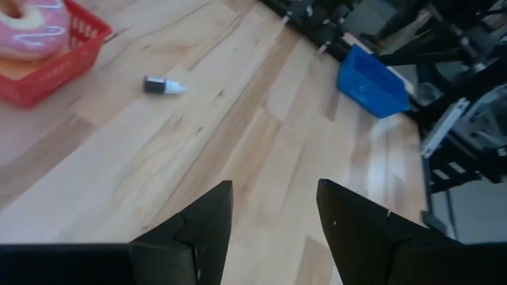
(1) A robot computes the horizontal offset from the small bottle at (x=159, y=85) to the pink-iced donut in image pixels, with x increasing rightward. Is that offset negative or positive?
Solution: Negative
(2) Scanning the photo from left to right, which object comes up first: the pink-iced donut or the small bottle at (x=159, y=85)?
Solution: The pink-iced donut
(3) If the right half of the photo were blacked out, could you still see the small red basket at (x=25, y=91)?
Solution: Yes
